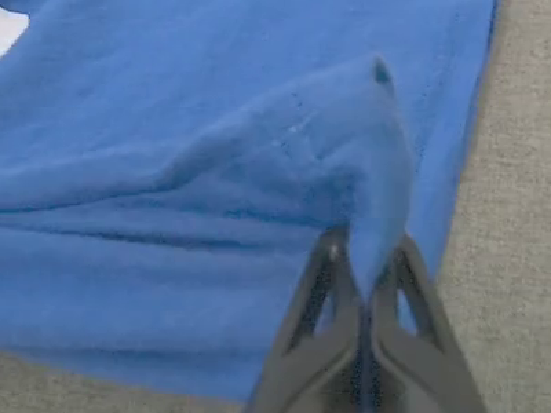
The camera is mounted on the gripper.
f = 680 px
<question>Depth-wise, pixel (536, 347) or pixel (550, 70): which comes first?</question>
<answer>Pixel (536, 347).</answer>
<question>Depth-wise, pixel (398, 30) or pixel (120, 292): which comes first?</question>
<answer>Pixel (120, 292).</answer>
<question>What's the depth of pixel (141, 242) in this frame? No need to be exact.</question>
<answer>Around 18 centimetres.</answer>
<question>distance camera pixel (542, 373)
No need to be exact.</question>
<answer>Around 16 centimetres.</answer>
<question>Estimate how far from the lens pixel (484, 284) is. No need to be exact.</question>
<answer>Around 18 centimetres.</answer>
<question>Q: distance between pixel (398, 30) and pixel (550, 70)? No need to be exact.</question>
<answer>Around 5 centimetres.</answer>
